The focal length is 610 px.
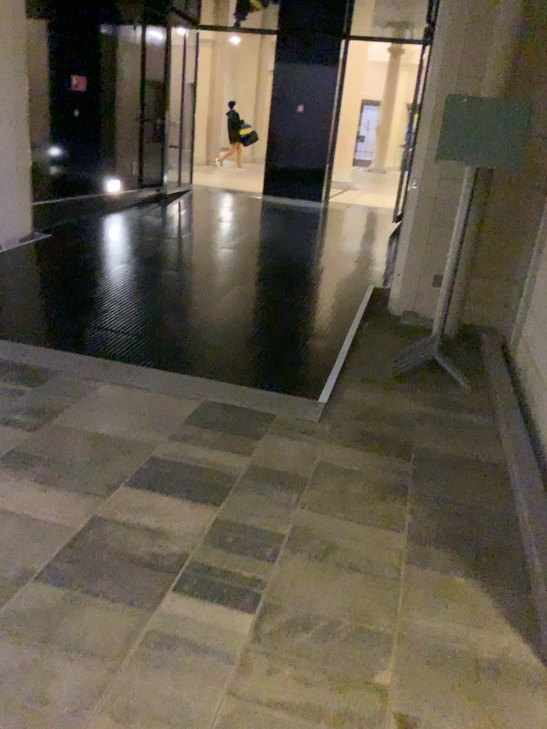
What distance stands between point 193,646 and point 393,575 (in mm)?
792

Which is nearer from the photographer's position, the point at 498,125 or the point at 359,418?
the point at 359,418

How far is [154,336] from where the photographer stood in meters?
4.30

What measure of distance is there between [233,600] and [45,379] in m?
2.04

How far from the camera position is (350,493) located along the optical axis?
2.73 metres

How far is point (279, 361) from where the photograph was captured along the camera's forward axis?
4.14 m

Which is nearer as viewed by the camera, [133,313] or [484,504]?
[484,504]

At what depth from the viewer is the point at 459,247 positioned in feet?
15.3

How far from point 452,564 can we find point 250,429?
126 centimetres

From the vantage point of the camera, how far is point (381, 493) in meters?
2.76

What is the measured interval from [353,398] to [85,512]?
1.84 m

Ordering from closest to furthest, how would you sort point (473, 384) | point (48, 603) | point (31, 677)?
point (31, 677)
point (48, 603)
point (473, 384)

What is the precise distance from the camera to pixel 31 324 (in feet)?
14.1

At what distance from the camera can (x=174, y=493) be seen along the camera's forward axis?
259cm

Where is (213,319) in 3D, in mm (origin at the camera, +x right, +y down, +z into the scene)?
(-453, -290, 4672)

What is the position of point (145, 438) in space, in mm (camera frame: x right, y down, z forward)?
(-630, 407, 3006)

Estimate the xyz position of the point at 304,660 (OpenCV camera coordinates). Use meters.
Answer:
(0.10, 0.92, 1.83)

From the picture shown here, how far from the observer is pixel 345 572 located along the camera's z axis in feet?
7.28

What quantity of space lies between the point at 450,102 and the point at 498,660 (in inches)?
124

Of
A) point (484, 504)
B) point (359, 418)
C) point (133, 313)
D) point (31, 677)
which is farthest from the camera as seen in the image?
point (133, 313)

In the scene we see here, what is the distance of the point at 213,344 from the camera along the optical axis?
14.0 feet

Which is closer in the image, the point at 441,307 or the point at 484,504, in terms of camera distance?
the point at 484,504

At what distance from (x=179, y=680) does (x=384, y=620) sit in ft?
2.30
